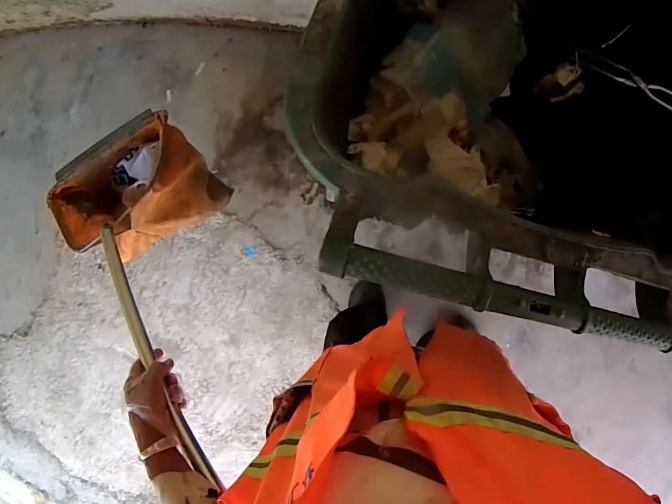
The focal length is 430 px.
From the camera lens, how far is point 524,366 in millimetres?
1456

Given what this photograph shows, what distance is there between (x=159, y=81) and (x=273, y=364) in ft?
3.56

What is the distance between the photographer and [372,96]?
74.0 cm

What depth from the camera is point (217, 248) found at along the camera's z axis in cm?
141.8

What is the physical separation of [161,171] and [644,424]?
207.1 centimetres

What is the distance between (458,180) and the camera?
0.73 meters

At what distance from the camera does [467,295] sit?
1.133ft

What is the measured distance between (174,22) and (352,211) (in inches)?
58.05

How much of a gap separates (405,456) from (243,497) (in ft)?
0.60

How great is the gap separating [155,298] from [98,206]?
18.06 inches

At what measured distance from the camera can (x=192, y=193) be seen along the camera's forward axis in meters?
0.97

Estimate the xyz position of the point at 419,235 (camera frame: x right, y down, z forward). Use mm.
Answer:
(278, -54, 1396)

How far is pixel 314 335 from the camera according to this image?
1419 mm

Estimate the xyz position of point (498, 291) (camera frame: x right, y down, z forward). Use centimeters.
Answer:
(13.7, 3.4, 33.9)

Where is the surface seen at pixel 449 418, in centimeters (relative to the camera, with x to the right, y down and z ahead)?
(8.8, 13.8, 32.2)

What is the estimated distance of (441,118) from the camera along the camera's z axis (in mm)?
724

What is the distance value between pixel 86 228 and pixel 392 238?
0.96 meters

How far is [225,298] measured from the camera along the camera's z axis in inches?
55.90
